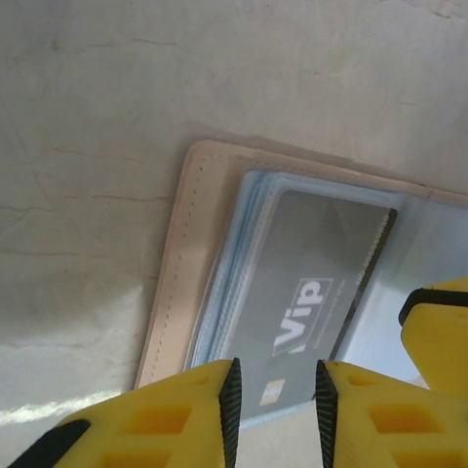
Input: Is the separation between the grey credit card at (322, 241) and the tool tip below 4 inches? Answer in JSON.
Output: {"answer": true}
